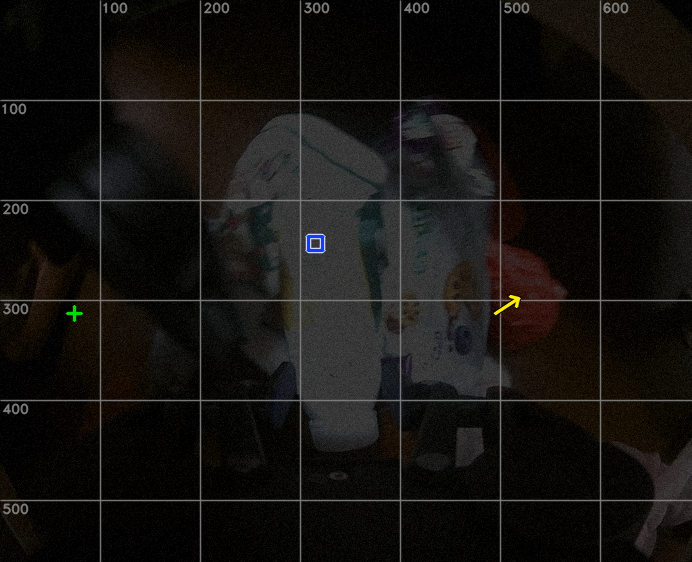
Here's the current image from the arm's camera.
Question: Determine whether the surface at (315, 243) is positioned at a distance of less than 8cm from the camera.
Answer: No.

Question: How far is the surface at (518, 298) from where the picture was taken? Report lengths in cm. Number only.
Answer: 18.2

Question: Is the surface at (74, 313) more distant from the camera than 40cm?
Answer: No.

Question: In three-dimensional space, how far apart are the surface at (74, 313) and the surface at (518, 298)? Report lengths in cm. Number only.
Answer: 37.2

